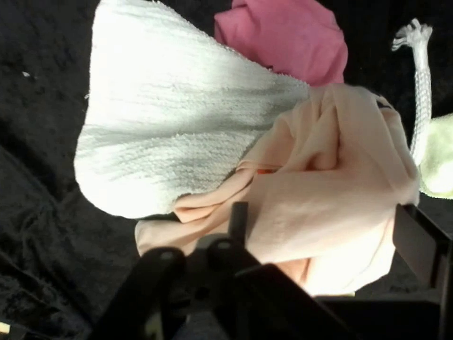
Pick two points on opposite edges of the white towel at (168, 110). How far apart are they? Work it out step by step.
True size: about 14.0 cm
Edge pixels: (111, 213), (210, 37)
Size in the image = sqrt((210 - 111)^2 + (213 - 37)^2) = 202 px
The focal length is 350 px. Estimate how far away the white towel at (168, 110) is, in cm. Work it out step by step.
Distance from the camera = focal length * true size / size in the image = 350 * 14.0 / 202 = 24.3 cm
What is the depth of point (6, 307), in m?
0.413
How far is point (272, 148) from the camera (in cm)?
21.8
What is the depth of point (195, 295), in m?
0.113
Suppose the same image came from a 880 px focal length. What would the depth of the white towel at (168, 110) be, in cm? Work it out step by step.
Distance from the camera = focal length * true size / size in the image = 880 * 14.0 / 202 = 61.0 cm
